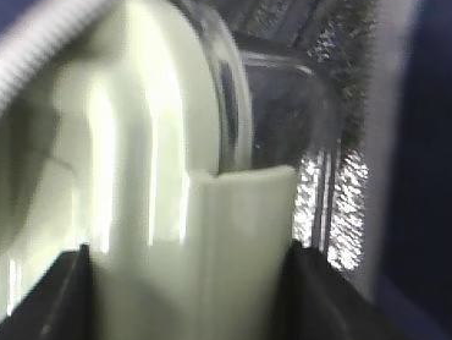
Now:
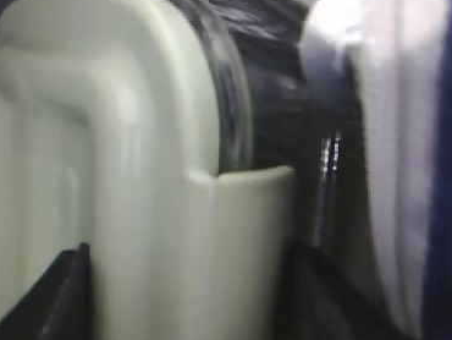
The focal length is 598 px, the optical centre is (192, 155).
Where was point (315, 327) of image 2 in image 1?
on the gripper
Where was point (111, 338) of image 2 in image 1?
moved
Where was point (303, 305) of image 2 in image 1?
on the gripper
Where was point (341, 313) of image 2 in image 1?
on the gripper
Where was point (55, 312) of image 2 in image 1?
on the gripper
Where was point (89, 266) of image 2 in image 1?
on the gripper
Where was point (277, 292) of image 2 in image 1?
on the gripper
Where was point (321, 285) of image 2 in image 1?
on the gripper
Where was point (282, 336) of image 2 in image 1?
on the gripper
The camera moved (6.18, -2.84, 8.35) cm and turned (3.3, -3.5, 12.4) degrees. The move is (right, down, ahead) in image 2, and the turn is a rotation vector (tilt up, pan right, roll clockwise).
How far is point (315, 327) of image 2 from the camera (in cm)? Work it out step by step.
In image 1: it moves with the camera, so can't triangulate
Depth ≈ 9.2 cm
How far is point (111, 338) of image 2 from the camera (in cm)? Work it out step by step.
In image 1: it moved, so can't triangulate
Depth ≈ 10.0 cm
